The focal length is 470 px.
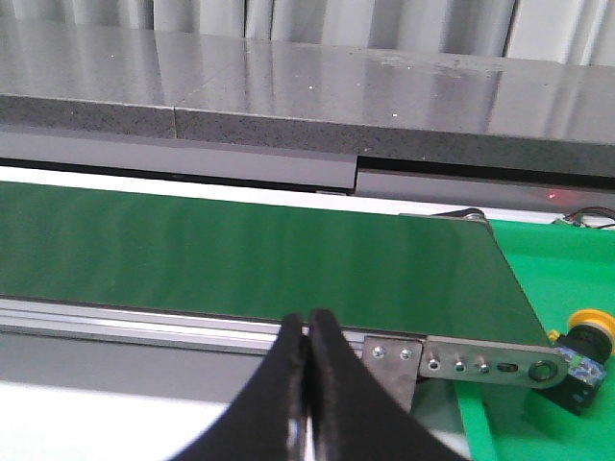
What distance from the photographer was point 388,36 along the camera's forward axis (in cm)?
108.4

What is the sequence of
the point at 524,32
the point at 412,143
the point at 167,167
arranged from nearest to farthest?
the point at 412,143 < the point at 167,167 < the point at 524,32

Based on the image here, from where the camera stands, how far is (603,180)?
0.567 meters

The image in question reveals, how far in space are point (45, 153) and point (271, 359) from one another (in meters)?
0.599

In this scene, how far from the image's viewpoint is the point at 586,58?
3.367 feet

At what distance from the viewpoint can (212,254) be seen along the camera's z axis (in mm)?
332

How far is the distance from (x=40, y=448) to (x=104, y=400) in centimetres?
4.2

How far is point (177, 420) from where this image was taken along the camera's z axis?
0.296m

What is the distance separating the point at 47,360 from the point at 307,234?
202 mm

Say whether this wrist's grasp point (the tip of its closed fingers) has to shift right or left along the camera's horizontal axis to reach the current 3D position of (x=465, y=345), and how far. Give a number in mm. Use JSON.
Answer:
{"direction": "right", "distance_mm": 88}

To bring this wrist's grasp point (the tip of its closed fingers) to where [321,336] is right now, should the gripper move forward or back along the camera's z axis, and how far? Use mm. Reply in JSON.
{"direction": "back", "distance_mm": 19}

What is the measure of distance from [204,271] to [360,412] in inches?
9.98

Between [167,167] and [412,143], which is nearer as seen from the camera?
[412,143]

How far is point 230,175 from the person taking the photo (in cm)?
59.5

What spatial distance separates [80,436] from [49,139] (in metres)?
0.414

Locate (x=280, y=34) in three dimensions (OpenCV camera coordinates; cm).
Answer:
(-5.5, -41.8, 107.3)

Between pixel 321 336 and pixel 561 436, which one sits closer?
pixel 321 336

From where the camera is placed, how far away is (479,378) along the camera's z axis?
0.274m

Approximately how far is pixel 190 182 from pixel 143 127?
8.8cm

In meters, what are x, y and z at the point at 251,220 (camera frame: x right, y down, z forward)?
(-0.043, 0.001, 0.379)

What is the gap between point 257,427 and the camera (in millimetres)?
68

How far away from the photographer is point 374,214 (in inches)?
15.67

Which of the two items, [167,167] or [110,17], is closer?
[167,167]

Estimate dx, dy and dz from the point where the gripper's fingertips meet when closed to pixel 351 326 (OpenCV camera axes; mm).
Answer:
(24, 30, 159)

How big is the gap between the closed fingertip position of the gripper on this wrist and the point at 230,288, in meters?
0.190

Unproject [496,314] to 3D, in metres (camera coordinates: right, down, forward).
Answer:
(0.118, 0.058, 0.292)

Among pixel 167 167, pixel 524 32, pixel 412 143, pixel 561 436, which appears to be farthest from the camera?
pixel 524 32
